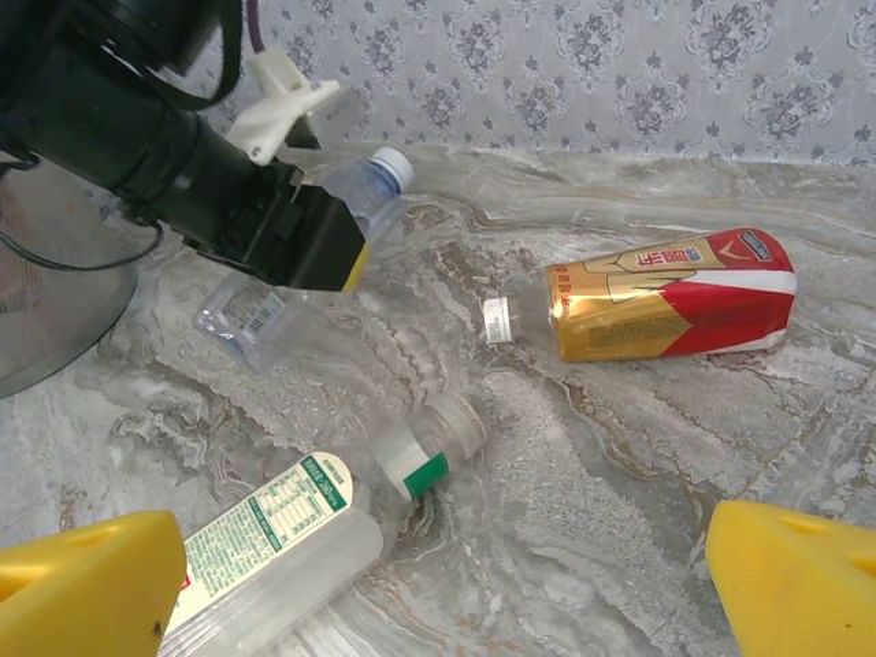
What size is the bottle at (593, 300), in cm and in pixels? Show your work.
Real size ≈ 18.1 cm
Opposite edges: (483, 309), (796, 285)
Size in the image = √((796 − 483)² + (309 − 285)²) = 314 px
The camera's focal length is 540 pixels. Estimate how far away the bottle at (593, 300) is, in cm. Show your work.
Distance = focal length × real size / size in the image = 540 × 18.1 / 314 = 31.1 cm
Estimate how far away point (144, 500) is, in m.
0.362
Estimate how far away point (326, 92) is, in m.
0.304
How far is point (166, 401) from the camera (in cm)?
42.2
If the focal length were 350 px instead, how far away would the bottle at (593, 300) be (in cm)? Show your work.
Distance = focal length × real size / size in the image = 350 × 18.1 / 314 = 20.2 cm
